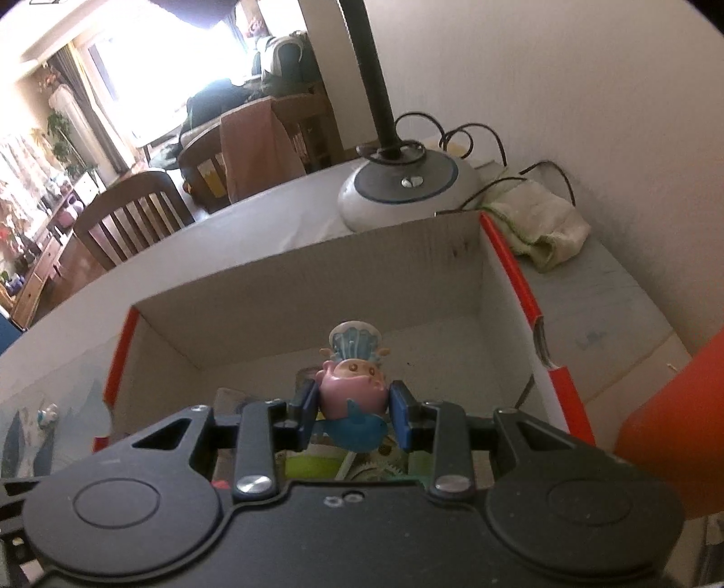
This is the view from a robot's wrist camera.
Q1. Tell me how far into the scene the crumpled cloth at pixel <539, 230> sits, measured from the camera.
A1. 29.5 centimeters

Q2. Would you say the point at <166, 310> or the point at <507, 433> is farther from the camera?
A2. The point at <166, 310>

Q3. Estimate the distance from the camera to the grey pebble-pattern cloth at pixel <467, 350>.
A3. There isn't a grey pebble-pattern cloth in this view.

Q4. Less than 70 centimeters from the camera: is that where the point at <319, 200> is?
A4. Yes

